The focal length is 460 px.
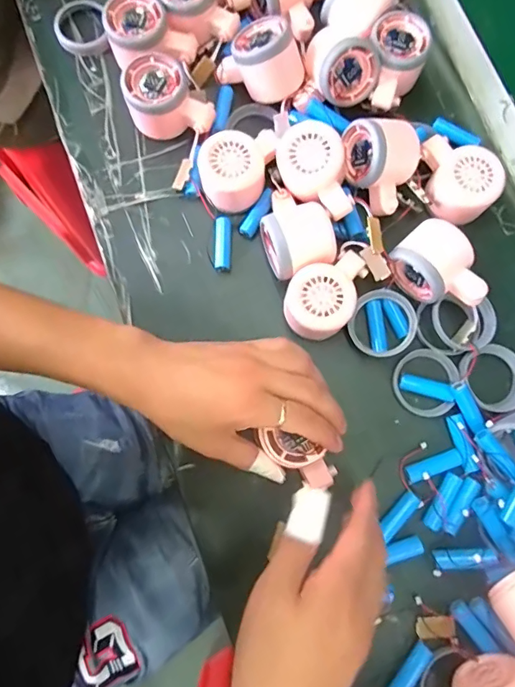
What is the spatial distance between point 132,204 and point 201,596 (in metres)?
0.405

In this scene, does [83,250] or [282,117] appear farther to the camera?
[83,250]

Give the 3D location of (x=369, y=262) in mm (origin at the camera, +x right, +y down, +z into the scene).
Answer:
(99, -72, 401)

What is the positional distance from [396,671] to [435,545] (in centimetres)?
10.2

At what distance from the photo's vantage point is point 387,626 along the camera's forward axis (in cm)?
38.8

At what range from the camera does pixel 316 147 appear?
0.381m

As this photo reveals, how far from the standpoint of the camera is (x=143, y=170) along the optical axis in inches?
17.62

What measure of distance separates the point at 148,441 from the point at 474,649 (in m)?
0.373

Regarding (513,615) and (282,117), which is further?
(282,117)

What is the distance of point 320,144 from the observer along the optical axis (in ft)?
1.251

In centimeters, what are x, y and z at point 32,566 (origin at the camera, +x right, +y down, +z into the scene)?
(-19.8, 19.6, 42.8)

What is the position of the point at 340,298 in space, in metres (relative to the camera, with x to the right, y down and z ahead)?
(0.069, -0.038, 0.381)

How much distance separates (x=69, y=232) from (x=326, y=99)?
855 millimetres

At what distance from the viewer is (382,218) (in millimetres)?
426

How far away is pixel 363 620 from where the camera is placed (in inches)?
11.40

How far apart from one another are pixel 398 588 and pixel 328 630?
0.137 m

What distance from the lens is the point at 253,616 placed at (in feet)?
0.945

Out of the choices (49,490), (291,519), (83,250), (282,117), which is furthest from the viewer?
(83,250)

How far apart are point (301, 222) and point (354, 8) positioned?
21.2cm

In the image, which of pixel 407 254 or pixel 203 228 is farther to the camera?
pixel 203 228

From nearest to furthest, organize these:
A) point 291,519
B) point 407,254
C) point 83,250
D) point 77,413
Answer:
point 291,519, point 407,254, point 77,413, point 83,250

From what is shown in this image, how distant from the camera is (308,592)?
291mm

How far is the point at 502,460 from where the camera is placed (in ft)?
1.281
